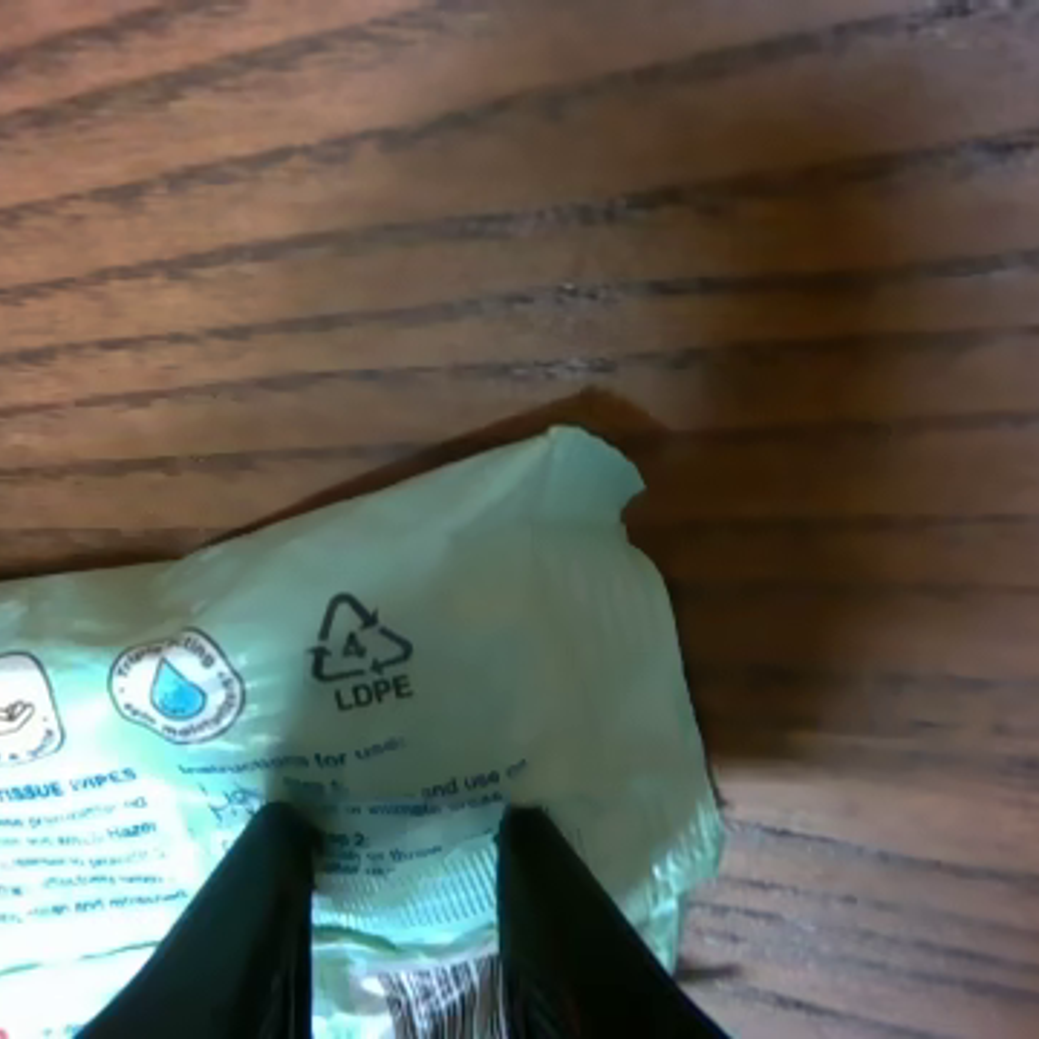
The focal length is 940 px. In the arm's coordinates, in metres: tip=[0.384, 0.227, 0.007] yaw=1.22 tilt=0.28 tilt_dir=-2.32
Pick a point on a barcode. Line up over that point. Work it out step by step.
Barcode: at (457, 991)
Where the gripper would land: (432, 858)
Gap right in the picture: about 0.002 m
Gap up in the picture: about -0.016 m
Picture right, in the arm's axes = (cos(yaw), sin(yaw)) = (cos(1.22), sin(1.22)) = (0.344, 0.939)
Picture up, in the arm's axes = (-sin(yaw), cos(yaw)) = (-0.939, 0.344)
Move = gap right * picture right + gap up * picture up = 0.002 * (0.344, 0.939) + (-0.016) * (-0.939, 0.344) = (0.016, -0.004) m
New position = tip + move = (0.384, 0.227) + (0.016, -0.004) = (0.400, 0.223) m
Distance to move = sqrt(0.016^2 + (-0.004)^2) = 0.016 m
Lined up already (within 0.02 m)? 0.016 < 0.02, so yes
